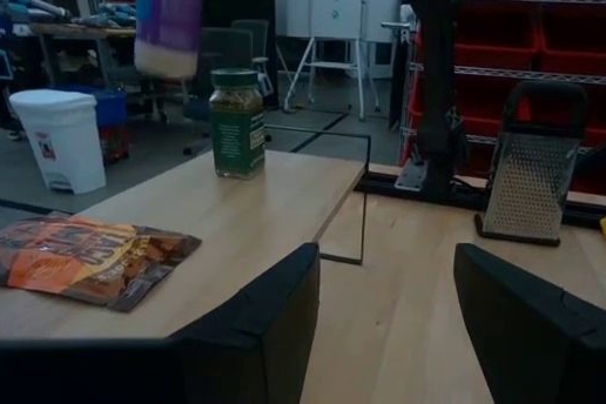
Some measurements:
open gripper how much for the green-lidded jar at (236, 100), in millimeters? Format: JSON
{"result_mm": 52}
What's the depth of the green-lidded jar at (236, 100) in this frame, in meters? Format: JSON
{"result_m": 0.376}
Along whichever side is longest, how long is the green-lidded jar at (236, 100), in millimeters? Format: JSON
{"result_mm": 108}
